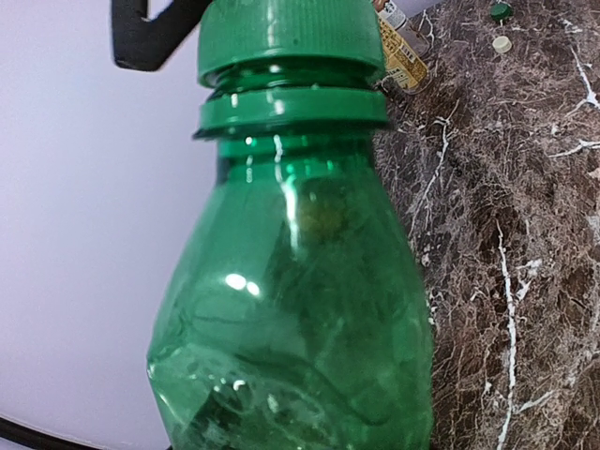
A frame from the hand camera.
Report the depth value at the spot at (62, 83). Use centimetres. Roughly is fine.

The spot at (62, 83) appears at a camera distance of 47 cm.

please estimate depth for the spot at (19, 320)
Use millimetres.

From the lens, the spot at (19, 320) is about 414 mm away.

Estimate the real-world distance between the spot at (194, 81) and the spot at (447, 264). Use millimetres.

The vector from the spot at (194, 81) to the spot at (447, 264) has a length of 608 mm.

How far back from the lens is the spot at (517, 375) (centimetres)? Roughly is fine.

The spot at (517, 375) appears at a camera distance of 22 cm.

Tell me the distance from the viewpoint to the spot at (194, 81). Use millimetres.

The spot at (194, 81) is at a depth of 632 mm.

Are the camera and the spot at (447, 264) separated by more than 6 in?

Yes.

